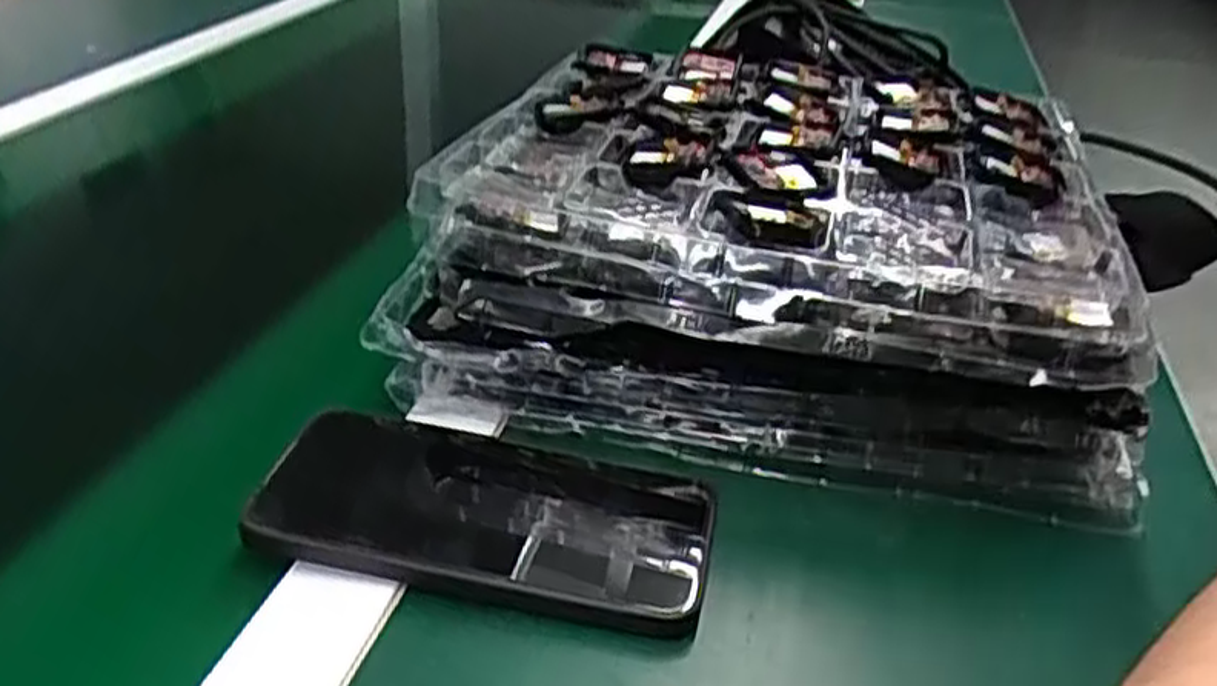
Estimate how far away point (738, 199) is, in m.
0.483
